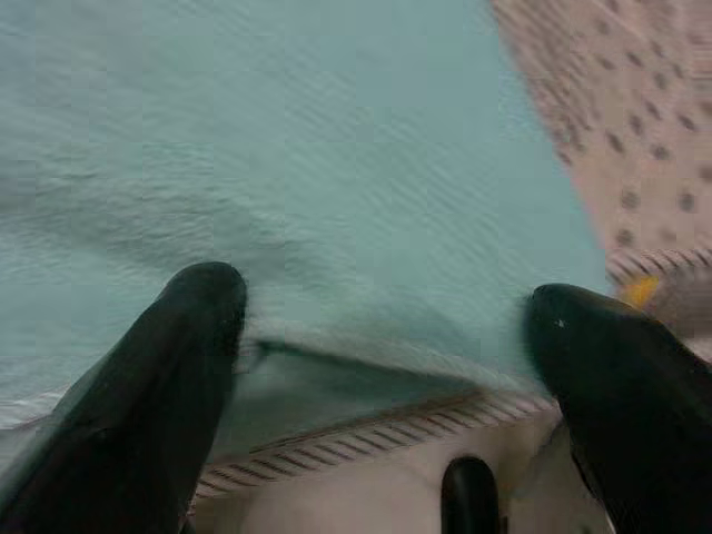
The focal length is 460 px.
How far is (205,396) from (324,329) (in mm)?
27

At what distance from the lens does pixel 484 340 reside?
10.1cm

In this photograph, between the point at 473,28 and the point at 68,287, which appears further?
the point at 473,28

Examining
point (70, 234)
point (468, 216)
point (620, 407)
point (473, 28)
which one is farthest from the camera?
point (473, 28)

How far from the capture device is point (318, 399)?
98mm

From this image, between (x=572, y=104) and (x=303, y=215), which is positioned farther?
(x=572, y=104)

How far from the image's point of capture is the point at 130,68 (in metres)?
0.096

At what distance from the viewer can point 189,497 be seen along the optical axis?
0.075m

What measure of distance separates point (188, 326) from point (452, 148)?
0.079m

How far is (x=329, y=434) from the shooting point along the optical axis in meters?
0.099

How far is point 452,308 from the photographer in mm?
101

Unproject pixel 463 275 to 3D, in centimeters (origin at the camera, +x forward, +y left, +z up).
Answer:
(10.6, -2.4, -0.2)

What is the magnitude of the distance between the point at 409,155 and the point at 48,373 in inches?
3.58

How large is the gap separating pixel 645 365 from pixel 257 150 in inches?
3.36

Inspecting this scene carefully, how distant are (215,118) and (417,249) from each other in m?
0.055

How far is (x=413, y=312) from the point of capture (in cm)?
9.8

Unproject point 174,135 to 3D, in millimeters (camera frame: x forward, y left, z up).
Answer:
(98, 41, 28)

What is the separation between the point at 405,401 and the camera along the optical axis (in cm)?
9.9

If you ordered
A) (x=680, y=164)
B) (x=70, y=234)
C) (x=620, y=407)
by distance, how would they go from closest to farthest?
1. (x=620, y=407)
2. (x=70, y=234)
3. (x=680, y=164)

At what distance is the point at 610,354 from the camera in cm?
7.3

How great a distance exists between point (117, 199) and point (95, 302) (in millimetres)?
21

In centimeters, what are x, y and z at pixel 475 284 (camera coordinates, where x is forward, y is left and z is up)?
(10.5, -2.7, -0.4)

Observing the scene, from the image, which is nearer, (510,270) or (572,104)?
(510,270)
